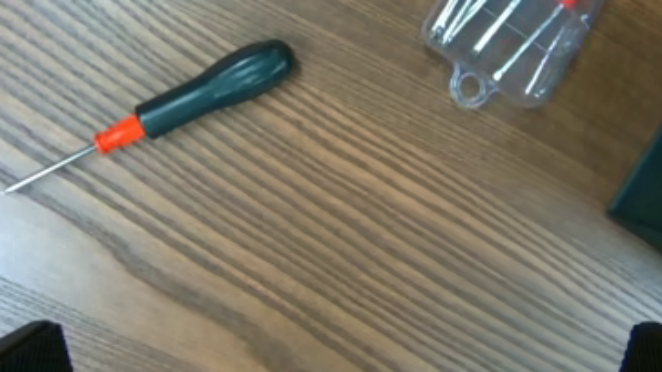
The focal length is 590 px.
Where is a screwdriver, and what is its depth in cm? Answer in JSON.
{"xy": [250, 72], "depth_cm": 26.8}
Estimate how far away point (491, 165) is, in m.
0.307
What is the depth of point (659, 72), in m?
0.315
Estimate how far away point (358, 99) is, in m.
0.295
